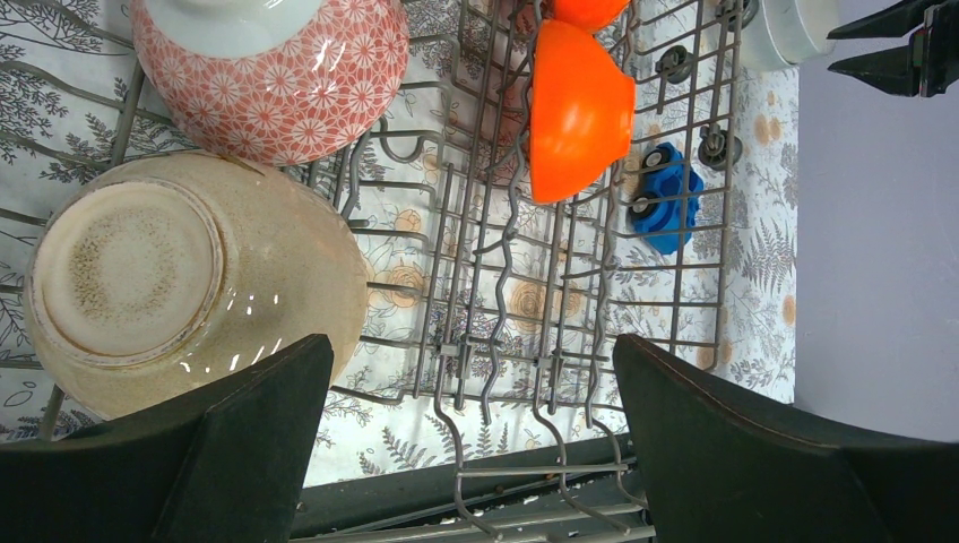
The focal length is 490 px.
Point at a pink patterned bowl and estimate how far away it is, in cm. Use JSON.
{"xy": [274, 72], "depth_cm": 17.8}
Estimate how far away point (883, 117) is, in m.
0.647
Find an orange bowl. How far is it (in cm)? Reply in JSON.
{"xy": [584, 93], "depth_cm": 26.8}
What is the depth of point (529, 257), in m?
0.366
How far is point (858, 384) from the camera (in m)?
0.659
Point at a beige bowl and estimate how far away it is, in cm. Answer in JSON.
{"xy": [198, 265], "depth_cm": 14.9}
